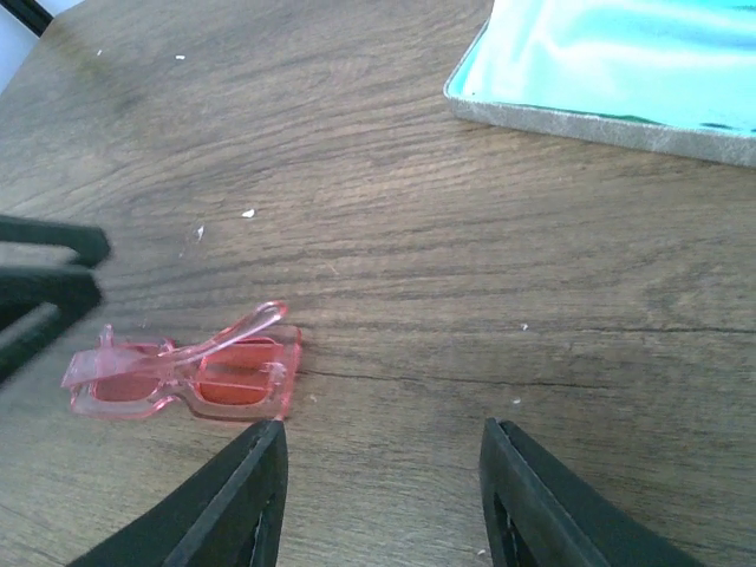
[request] The pale blue cloth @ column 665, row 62 within 480 mm of the fingers' ends?
[reply] Yep
